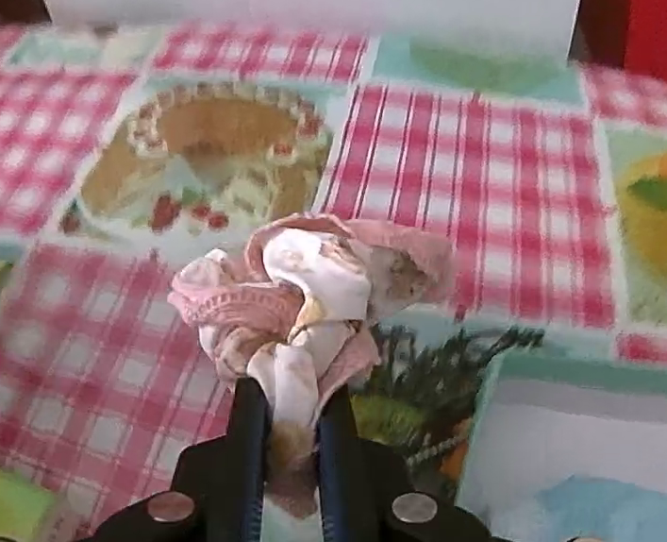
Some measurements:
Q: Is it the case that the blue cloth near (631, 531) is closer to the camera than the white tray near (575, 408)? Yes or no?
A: yes
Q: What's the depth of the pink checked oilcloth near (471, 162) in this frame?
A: approximately 25.8 centimeters
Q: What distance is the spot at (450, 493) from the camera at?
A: approximately 17.1 centimeters
